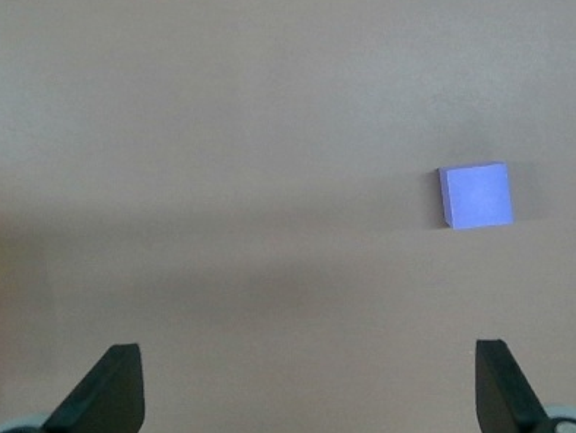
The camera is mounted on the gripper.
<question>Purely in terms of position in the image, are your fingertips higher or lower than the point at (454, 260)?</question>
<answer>The fingertips are lower in the image.</answer>
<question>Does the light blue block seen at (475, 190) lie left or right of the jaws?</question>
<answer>The light blue block seen at (475, 190)? right.</answer>
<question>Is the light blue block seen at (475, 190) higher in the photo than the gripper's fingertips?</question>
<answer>Yes.</answer>
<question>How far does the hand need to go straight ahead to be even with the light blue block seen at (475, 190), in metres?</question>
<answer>Still 0.397 m.</answer>
